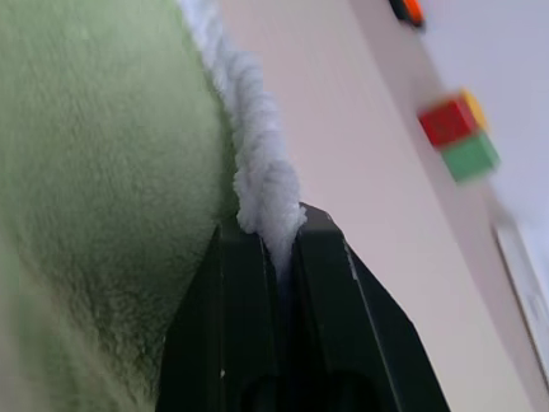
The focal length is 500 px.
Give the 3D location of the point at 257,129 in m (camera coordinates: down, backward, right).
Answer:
(-0.014, -0.093, -0.003)

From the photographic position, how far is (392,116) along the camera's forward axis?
460mm

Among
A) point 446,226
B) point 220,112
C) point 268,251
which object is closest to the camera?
point 268,251

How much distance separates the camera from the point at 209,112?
4.08 inches

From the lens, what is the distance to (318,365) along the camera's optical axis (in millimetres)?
62

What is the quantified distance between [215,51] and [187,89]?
0.013 m

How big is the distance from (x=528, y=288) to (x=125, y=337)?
0.514 m

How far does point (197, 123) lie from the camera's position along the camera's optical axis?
0.335 feet

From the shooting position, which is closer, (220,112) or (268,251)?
(268,251)

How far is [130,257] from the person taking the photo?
0.298 feet

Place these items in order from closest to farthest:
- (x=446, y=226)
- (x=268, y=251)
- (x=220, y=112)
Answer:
(x=268, y=251)
(x=220, y=112)
(x=446, y=226)

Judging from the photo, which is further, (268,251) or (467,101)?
(467,101)

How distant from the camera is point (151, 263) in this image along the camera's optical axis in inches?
3.53

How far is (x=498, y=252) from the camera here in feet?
1.767

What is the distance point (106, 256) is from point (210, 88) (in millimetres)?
41

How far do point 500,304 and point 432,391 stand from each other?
45.8 centimetres

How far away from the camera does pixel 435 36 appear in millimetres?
642

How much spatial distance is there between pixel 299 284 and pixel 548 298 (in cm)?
51.5

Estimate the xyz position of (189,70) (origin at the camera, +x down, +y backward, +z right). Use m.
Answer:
(-0.029, -0.108, -0.018)

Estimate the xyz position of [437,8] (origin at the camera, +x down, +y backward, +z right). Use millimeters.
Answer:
(-243, -635, 199)

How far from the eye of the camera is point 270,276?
7.1 centimetres
